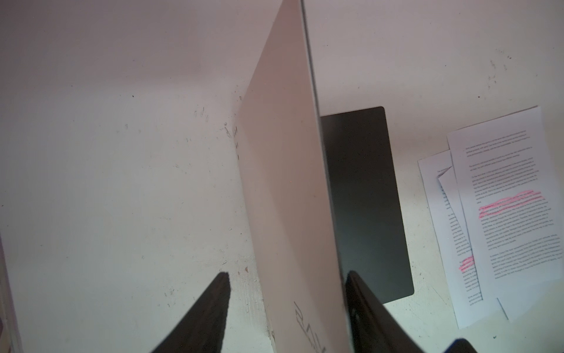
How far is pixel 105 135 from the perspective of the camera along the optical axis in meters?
0.274

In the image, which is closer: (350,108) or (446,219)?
(350,108)

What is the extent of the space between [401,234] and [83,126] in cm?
50.8

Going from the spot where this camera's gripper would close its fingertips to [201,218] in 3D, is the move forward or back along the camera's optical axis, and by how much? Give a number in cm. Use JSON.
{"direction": "forward", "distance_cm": 19.7}

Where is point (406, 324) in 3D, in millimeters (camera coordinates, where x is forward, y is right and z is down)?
(340, 214, 243)

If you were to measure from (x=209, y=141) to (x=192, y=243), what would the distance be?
143 mm

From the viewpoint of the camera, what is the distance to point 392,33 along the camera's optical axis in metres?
0.337

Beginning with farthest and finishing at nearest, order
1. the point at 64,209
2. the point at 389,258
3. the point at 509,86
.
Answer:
1. the point at 509,86
2. the point at 389,258
3. the point at 64,209

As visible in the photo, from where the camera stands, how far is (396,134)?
0.338 metres

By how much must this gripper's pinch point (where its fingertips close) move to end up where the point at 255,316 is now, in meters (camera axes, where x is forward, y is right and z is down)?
(0.208, -0.042, 0.154)

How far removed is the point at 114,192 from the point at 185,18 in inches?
10.07

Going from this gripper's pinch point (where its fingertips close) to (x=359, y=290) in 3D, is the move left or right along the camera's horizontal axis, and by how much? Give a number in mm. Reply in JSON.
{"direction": "right", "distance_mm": 32}

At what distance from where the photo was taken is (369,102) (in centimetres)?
33.1

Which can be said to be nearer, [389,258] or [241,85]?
[241,85]

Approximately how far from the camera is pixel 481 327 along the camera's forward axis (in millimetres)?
363

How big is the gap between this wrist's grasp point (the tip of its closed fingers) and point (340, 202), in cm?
24.7

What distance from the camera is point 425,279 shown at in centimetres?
34.5

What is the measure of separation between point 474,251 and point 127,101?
622mm

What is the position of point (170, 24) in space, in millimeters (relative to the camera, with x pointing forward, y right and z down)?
(286, -165, -204)

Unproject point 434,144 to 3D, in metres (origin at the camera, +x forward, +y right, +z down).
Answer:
(0.349, 0.269, -0.049)

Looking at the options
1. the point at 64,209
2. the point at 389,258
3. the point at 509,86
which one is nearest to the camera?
the point at 64,209

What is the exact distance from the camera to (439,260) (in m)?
0.350

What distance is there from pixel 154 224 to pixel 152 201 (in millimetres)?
30

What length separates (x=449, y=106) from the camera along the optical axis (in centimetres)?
35.3

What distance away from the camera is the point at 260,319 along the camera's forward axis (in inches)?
11.93

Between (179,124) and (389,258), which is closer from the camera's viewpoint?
(179,124)

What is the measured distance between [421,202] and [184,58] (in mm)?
442
